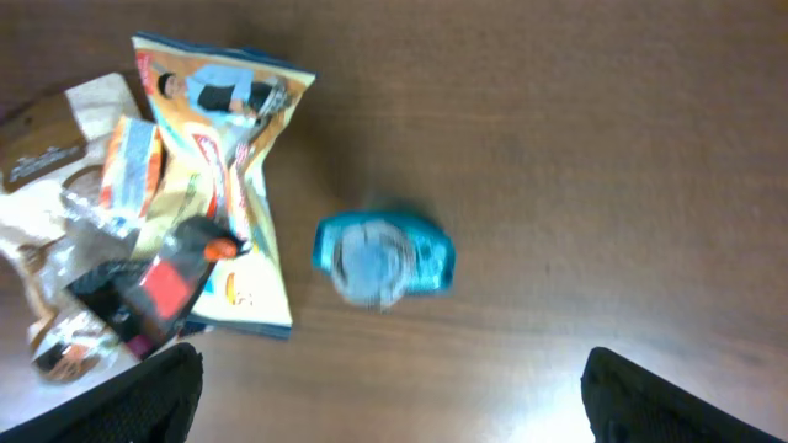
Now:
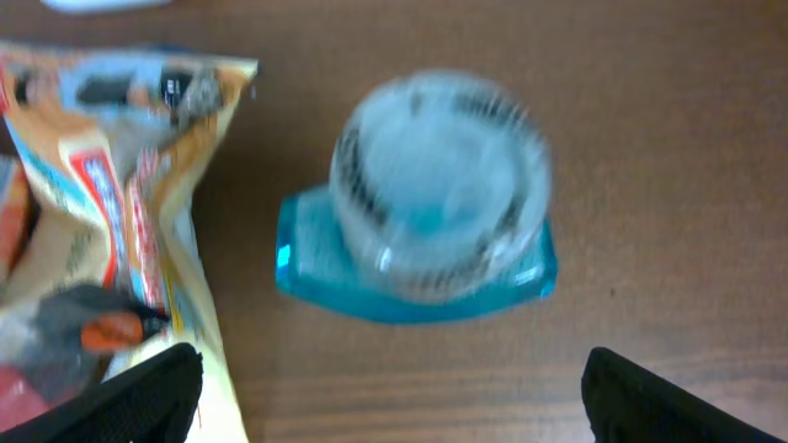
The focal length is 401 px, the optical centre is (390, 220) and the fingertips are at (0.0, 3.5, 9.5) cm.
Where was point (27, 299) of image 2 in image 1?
[163, 214]
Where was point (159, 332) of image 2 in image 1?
[245, 253]
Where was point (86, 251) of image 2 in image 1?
[198, 189]
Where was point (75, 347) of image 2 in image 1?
[200, 256]
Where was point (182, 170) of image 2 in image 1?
[260, 150]
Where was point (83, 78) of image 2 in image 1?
[202, 87]
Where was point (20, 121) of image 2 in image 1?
[160, 103]
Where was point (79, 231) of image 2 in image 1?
[193, 175]
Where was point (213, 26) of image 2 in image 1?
[284, 11]
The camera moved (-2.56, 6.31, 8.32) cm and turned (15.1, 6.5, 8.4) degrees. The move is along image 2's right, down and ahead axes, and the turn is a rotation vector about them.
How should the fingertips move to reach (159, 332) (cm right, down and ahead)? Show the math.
Same point in image 1: (245, 253)
Lens distortion: small
Corrected for the turn = (245, 253) rotated by (-15.1, -6.5, -8.4) degrees = (194, 397)
Parallax in y = 397 - 332 = 65 px
Pixels from centre = 397 - 220 = 177 px
Depth = (focal length · move down - pixels from centre · move ahead) / parallax = (401 · 6.31 - 177 · 8.32) / 65 = (2530.31 - 1472.64) / 65 = 1057.67 / 65 = 16.3 cm
Right of the camera = (x - centre x) · depth / focal length = (159 - 390) · 16.3 / 401 = -9.4 cm
Down from the camera = (y - centre y) · depth / focal length = (332 - 220) · 16.3 / 401 = 4.6 cm
From the fingertips = (right, down, depth) - fingertips = (-9.4, 4.6, 16.3) - (0.0, 3.5, 9.5) = (-9.4, 1.1, 6.8) cm
If I closed now, would that point be between the fingertips? no
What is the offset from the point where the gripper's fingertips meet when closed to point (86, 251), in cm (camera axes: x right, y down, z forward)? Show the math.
Same point in image 1: (198, 189)
Lens distortion: small
Corrected for the turn = (198, 189) rotated by (-15.1, -6.5, -8.4) degrees = (138, 332)
Parallax in y = 332 - 251 = 81 px
Pixels from centre = 332 - 220 = 112 px
Depth = (focal length · move down - pixels from centre · move ahead) / parallax = (401 · 6.31 - 112 · 8.32) / 81 = (2530.31 - 931.84) / 81 = 1598.47 / 81 = 19.7 cm
Right of the camera ≈ -15.1 cm
Down from the camera ≈ 1.5 cm
From the fingertips = (right, down, depth) - fingertips = (-15.1, 1.5, 19.7) - (0.0, 3.5, 9.5) = (-15.1, -2.0, 10.2) cm
If I closed now, would that point be between the fingertips? no
